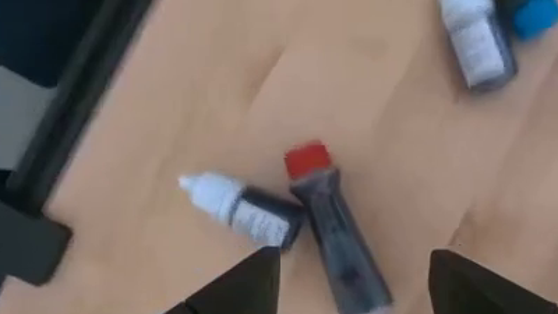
Query: Depth of the surface at (225, 170) from the viewer? Roughly is fine.
Result: 18 cm.
Query: Let me know the depth of the surface at (391, 84). Roughly is fine.
Result: 17 cm.
Query: What distance separates the surface at (484, 230) from the surface at (530, 311)? Roughly is fine.
Result: 10 cm.
Query: Say which is more distant from the camera: the surface at (271, 119) or the surface at (530, 311).
Result: The surface at (271, 119).
